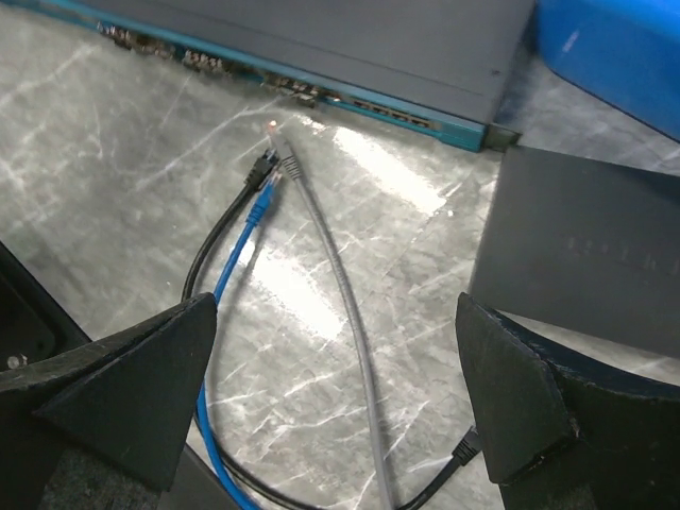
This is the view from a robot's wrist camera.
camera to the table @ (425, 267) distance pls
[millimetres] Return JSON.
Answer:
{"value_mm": 283}
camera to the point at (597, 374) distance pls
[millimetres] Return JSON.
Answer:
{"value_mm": 80}
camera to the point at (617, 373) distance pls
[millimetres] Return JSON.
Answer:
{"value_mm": 82}
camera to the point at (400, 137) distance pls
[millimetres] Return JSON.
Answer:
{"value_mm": 292}
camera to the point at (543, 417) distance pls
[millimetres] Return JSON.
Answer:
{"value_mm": 82}
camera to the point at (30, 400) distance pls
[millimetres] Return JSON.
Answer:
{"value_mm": 64}
